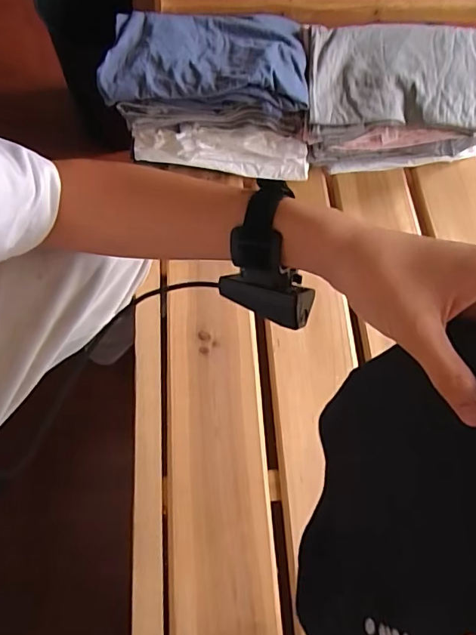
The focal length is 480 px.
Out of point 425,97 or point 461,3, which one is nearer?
point 425,97

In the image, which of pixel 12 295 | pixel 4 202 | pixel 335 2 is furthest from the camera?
pixel 335 2

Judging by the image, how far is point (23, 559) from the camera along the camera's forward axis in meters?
0.89

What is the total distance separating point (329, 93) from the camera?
607 millimetres

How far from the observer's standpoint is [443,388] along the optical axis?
279 millimetres

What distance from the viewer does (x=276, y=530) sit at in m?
0.59

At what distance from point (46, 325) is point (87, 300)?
0.146ft

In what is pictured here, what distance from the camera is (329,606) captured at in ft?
1.19

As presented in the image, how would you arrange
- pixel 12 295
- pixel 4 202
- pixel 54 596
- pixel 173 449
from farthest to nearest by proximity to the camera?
pixel 54 596 > pixel 173 449 > pixel 12 295 > pixel 4 202

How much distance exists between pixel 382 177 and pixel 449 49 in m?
0.20

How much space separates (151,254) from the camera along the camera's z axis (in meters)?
0.37

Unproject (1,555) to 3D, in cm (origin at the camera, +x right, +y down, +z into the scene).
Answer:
(-42.5, 41.1, 88.9)

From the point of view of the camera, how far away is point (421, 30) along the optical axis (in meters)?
0.65

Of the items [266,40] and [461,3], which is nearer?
[266,40]

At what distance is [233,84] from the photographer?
1.865 ft

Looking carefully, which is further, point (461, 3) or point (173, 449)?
point (461, 3)

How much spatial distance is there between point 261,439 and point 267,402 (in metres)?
0.04

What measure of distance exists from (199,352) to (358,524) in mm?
317

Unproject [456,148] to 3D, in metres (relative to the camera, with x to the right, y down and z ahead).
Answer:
(0.330, -0.264, 0.711)

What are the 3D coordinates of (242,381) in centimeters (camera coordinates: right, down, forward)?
(0.3, 7.5, 62.8)

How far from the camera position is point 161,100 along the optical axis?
0.59 meters

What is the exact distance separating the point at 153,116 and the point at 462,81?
0.43 m

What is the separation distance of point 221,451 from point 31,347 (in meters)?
0.26
